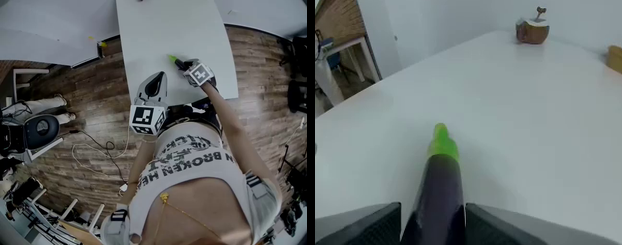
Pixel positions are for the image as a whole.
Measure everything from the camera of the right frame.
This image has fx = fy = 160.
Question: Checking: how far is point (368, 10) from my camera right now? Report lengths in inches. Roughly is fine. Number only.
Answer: 31

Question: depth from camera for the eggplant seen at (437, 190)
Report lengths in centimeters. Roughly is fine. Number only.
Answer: 11

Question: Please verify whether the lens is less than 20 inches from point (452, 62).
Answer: Yes

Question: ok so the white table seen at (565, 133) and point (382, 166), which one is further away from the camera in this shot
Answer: white table seen at (565, 133)

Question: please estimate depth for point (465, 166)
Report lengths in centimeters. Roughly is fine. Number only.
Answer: 16

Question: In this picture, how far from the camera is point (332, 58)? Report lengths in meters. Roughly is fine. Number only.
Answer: 1.96

